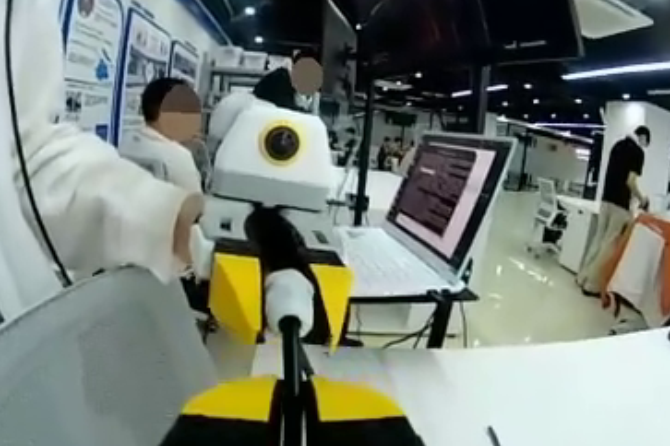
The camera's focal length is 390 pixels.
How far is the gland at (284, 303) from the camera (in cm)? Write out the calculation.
True size ~ 2.0 cm
Endpoints: (264, 303), (312, 303)
Size in the image = 312 - 264 = 48 px
Depth = focal length * true size / size in the image = 390 * 2.0 / 48 = 16.2 cm
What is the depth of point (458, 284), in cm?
55.3
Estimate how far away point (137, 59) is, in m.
2.581
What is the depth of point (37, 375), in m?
0.199
